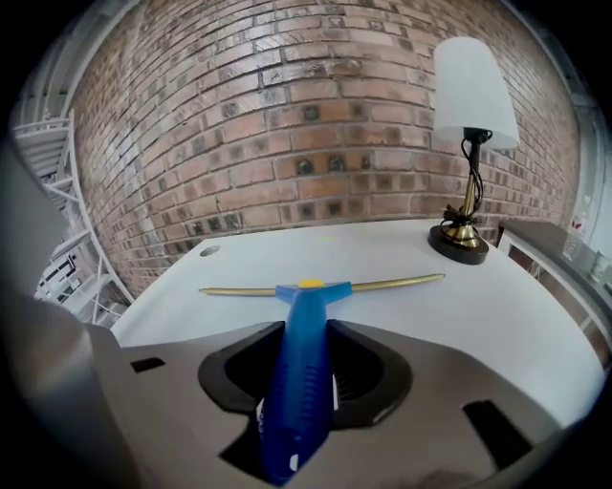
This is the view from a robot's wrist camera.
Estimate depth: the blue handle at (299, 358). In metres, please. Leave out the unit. 0.073
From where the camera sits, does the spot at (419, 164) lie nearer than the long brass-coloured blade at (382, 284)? No
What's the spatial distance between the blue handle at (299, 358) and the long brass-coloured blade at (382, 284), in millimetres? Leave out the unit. 164
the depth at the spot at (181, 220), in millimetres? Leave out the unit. 409
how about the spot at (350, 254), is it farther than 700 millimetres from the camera No
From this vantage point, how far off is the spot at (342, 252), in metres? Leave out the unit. 0.275
